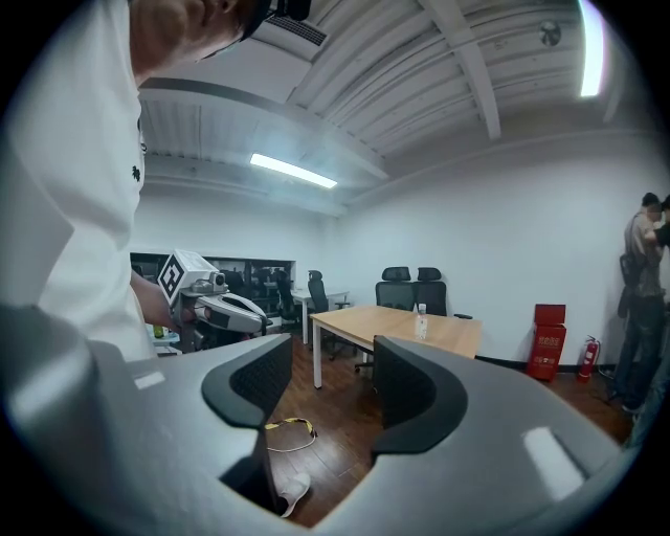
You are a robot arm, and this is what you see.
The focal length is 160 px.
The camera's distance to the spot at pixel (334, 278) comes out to 2.90 m.
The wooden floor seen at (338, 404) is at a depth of 0.92 m.
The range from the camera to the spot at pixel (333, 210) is 2.64 m.
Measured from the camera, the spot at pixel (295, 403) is 0.91 m away.
